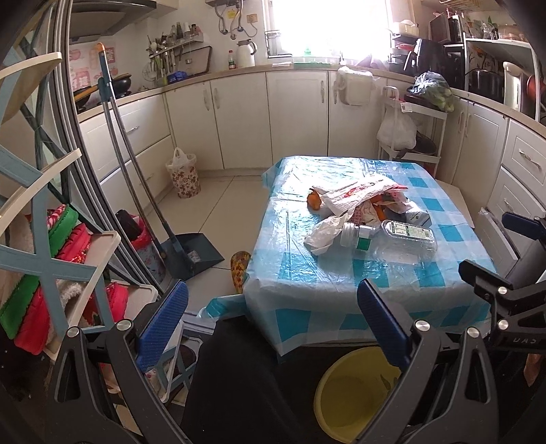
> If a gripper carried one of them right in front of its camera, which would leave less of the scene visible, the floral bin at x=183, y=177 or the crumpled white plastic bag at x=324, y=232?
the floral bin
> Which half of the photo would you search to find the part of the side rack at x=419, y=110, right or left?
right
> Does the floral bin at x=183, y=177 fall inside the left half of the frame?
yes
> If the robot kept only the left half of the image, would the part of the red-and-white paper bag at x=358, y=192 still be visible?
no
